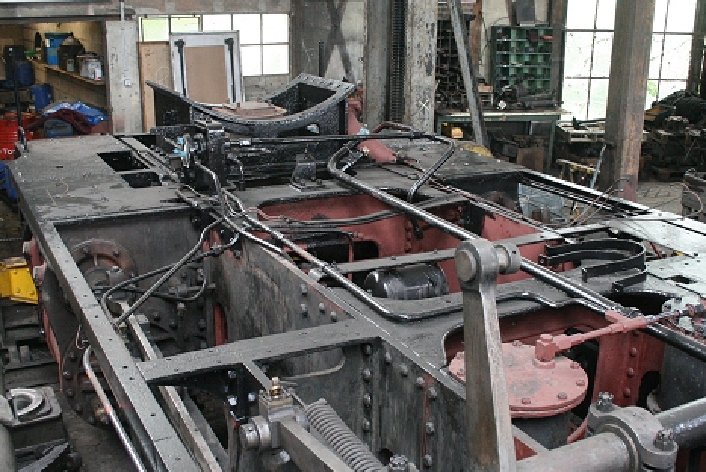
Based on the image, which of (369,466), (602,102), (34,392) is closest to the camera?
(369,466)

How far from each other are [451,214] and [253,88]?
7760 mm

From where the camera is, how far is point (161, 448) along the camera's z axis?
1913 millimetres

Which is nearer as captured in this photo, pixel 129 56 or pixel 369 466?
pixel 369 466

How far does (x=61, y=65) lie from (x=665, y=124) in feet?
28.0

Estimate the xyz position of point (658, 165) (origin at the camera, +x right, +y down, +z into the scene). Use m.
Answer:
(4.23, -0.97, 11.19)

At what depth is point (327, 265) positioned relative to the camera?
2.82 metres

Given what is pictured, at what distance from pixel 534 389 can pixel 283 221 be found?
6.20 feet

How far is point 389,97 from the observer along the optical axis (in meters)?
7.12

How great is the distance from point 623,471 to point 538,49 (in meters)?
11.7

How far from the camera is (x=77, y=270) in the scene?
3174 mm

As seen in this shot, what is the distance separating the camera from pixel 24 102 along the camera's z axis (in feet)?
42.1

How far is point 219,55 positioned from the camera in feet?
35.0

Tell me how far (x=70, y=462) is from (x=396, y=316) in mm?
1981

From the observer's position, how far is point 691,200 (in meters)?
6.73

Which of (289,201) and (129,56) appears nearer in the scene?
(289,201)

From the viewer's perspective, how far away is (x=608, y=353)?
7.90 ft

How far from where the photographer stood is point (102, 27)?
10076 mm

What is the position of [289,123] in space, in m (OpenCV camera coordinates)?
(-0.35, -0.63, 4.54)

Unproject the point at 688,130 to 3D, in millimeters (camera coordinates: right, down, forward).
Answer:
(4456, -1393, 10745)

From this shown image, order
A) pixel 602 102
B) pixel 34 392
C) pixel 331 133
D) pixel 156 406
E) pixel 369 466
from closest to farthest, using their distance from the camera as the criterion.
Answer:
pixel 369 466 < pixel 156 406 < pixel 34 392 < pixel 331 133 < pixel 602 102

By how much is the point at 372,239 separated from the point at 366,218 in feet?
1.06

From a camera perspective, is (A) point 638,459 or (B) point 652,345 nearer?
(A) point 638,459
